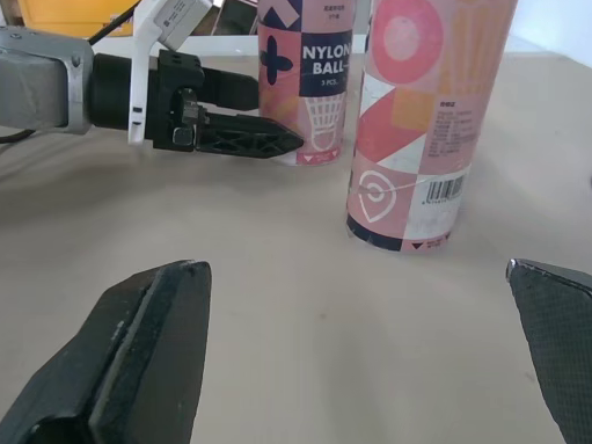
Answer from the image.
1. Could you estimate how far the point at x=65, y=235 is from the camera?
Around 25.6 cm
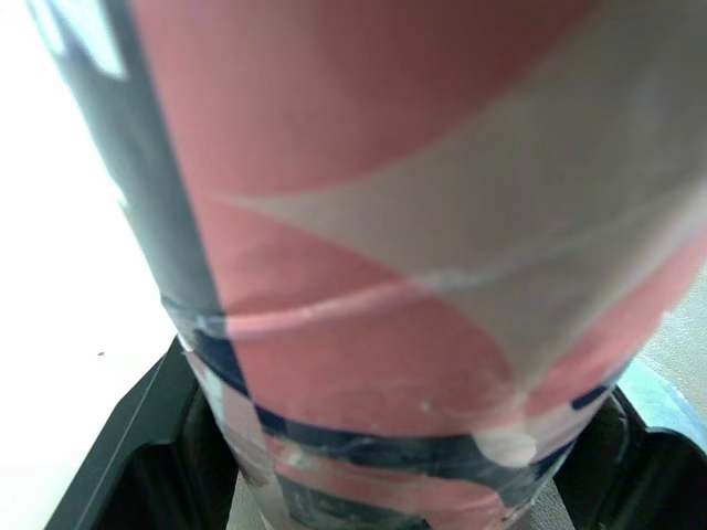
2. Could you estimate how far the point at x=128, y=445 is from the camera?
Around 5.9 cm
